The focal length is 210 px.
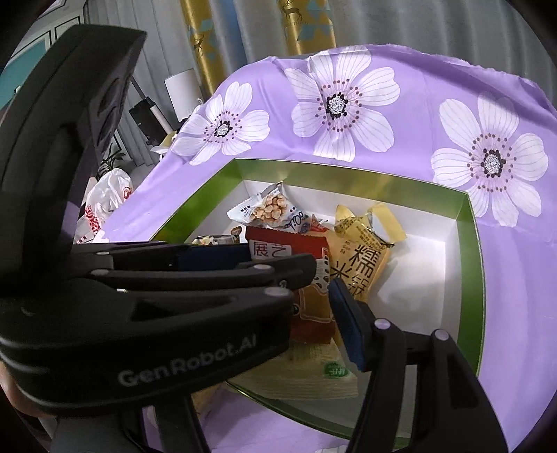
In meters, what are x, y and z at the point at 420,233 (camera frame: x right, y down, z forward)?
(0.153, 0.007, 0.197)

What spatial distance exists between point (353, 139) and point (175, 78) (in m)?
0.921

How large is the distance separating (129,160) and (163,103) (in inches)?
44.06

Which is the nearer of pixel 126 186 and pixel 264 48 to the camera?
pixel 126 186

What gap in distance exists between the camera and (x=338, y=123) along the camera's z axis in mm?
349

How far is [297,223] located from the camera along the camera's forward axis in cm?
21.0

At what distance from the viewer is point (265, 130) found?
17.69 inches

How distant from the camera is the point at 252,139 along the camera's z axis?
1.519 feet

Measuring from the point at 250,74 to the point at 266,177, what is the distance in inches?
13.63

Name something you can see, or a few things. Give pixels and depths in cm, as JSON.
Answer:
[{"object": "white plastic bag", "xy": [108, 199], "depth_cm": 58.6}, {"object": "beige packet", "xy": [313, 369], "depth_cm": 9.8}]

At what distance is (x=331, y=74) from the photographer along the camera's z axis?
31.1 cm

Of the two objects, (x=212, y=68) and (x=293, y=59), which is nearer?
(x=293, y=59)

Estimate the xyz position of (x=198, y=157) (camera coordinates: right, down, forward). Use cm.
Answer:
(-18.7, -16.1, 44.8)

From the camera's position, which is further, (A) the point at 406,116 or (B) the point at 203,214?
(A) the point at 406,116

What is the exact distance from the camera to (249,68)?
428mm

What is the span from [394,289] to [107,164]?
2471mm

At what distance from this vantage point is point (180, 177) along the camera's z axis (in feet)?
1.306

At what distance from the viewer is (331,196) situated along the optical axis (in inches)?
8.96
